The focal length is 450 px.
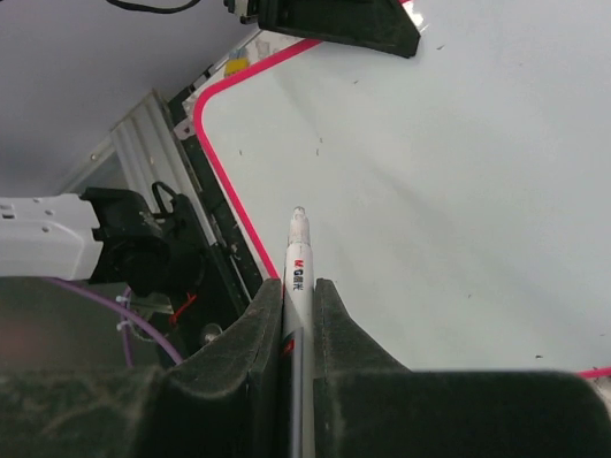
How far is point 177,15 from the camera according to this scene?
582 mm

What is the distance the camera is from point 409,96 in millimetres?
244

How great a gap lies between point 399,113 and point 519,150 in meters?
0.07

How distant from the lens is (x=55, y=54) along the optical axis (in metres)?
0.56

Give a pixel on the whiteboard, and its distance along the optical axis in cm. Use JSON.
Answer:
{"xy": [503, 145], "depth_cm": 24.0}

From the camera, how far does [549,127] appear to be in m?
0.23

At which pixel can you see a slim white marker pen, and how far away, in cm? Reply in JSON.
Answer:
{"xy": [298, 266], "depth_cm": 14.6}

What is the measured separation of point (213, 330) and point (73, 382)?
466mm

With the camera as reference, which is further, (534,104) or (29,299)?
(29,299)

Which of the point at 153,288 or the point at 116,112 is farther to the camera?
the point at 116,112

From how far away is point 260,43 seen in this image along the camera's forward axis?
0.59 meters

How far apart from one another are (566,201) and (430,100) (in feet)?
0.31

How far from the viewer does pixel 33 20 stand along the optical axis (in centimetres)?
52.1

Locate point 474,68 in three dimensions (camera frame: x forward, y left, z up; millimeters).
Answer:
(231, -88, 84)

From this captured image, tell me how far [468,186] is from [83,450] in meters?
0.25

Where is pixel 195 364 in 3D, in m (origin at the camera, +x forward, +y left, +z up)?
(0.082, 0.020, -0.024)

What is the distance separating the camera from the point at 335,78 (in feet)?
0.82

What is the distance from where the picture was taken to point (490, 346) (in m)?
0.31
